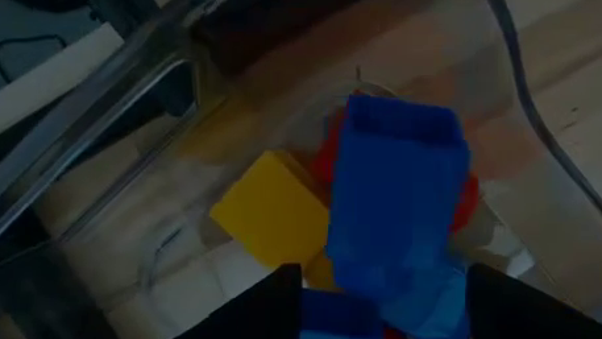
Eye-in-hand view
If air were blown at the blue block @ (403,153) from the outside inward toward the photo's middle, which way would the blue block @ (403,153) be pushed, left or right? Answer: left
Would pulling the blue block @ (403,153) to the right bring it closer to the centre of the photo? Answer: no
